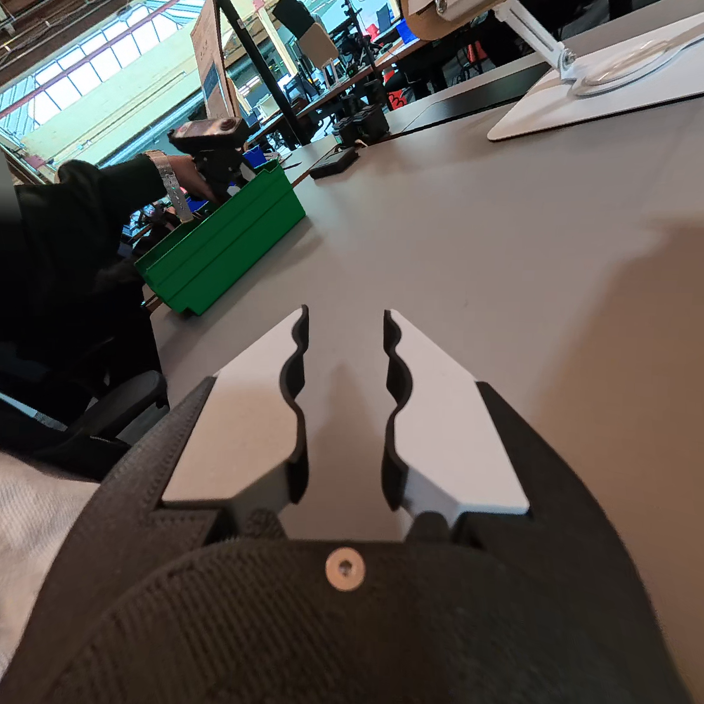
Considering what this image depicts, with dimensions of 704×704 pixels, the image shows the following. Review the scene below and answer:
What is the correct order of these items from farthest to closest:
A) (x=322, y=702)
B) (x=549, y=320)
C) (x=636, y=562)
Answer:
(x=549, y=320) → (x=636, y=562) → (x=322, y=702)

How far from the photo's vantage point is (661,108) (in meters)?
0.26

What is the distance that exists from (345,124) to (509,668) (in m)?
0.87

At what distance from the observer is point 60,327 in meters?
0.90

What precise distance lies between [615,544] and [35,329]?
1.20 metres

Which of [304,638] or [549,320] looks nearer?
[304,638]

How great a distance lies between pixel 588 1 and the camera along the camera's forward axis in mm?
1466

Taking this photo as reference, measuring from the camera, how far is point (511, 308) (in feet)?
0.70

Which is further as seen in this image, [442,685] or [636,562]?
[636,562]

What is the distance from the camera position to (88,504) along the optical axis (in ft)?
0.21

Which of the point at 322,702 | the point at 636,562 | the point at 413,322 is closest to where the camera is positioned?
the point at 322,702

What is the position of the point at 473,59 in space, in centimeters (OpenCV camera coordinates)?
(99.9, -241.1, 264.5)

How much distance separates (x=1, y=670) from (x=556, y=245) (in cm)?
42.3

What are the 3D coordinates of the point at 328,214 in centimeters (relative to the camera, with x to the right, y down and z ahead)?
(-3.8, -22.7, 53.5)

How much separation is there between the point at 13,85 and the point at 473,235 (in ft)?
22.75

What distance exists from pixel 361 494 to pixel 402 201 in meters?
0.36

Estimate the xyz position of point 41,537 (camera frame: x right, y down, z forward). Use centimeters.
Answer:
(-24.0, 14.2, 26.0)

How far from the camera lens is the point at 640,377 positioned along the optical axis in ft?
0.49

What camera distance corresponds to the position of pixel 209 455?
72 millimetres

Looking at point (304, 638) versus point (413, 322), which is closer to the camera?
point (304, 638)

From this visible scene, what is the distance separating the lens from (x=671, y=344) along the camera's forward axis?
15.2cm

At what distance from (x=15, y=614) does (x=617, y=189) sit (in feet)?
1.61

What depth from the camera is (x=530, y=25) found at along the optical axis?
0.33 metres
